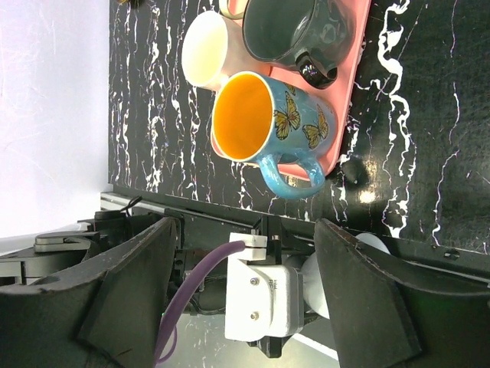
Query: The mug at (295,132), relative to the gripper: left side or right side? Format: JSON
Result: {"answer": "right"}
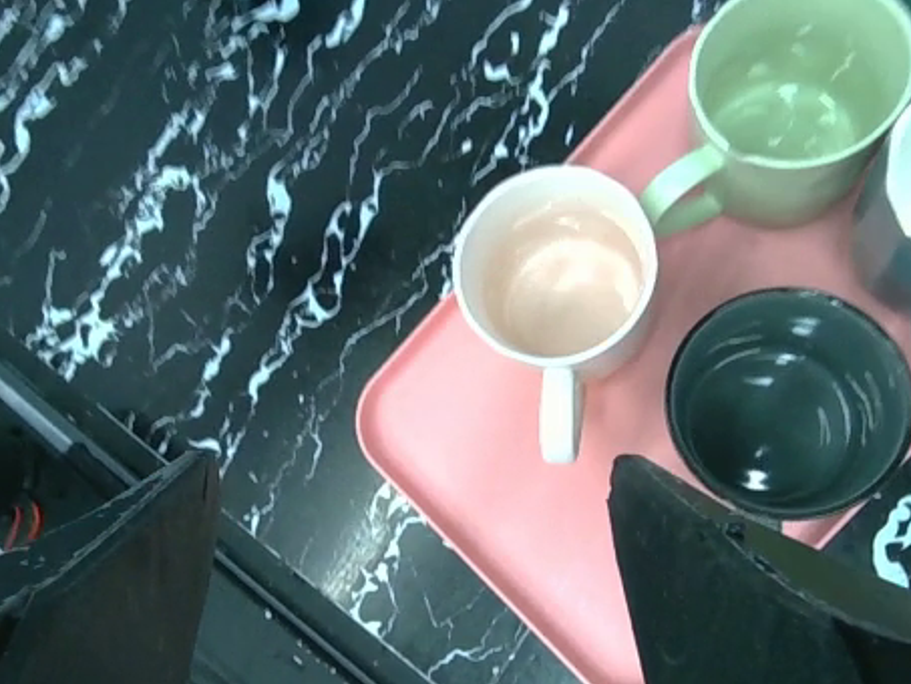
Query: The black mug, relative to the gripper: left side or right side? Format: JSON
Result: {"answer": "right"}
